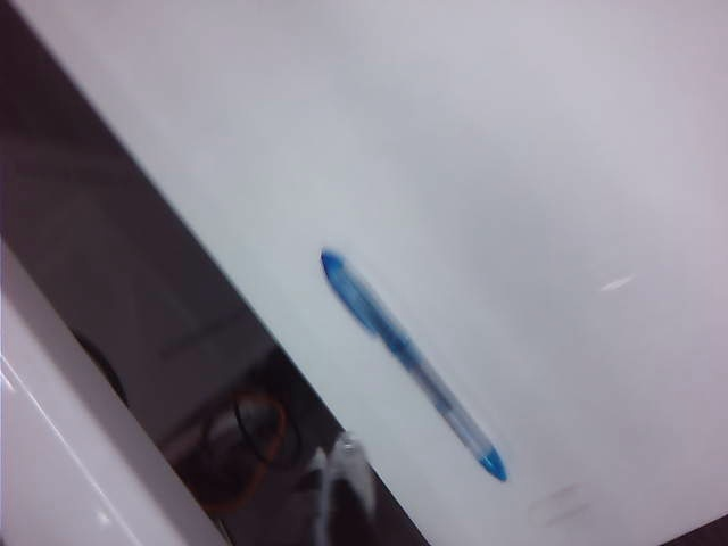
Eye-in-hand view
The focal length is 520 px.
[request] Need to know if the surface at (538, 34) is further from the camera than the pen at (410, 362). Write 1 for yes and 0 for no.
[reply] 0
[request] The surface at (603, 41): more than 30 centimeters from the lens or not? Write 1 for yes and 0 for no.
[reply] 0
